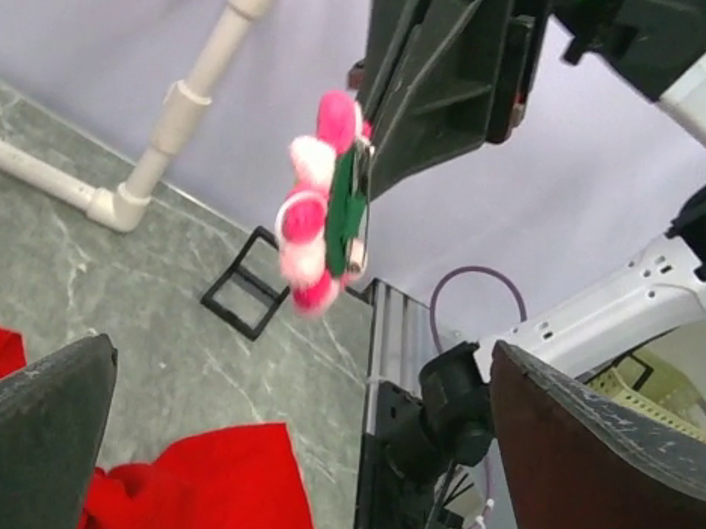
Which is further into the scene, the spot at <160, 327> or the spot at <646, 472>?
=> spot at <160, 327>
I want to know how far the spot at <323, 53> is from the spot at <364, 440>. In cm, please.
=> 42.1
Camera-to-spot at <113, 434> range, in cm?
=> 49.6
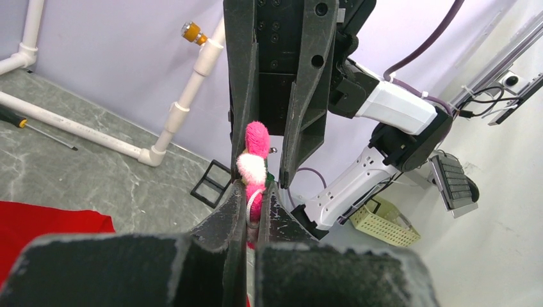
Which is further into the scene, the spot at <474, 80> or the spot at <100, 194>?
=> spot at <474, 80>
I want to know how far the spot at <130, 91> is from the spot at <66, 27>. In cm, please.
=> 19.6
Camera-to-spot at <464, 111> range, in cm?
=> 67.3
